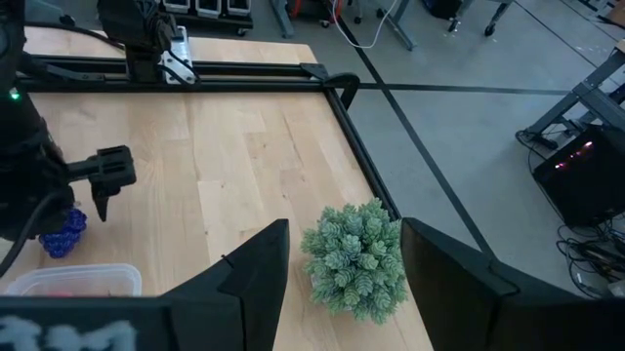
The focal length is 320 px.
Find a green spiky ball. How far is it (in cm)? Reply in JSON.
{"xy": [355, 258], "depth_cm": 36.6}
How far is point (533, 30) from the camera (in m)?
4.105
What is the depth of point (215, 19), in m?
2.054
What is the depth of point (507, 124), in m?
2.531
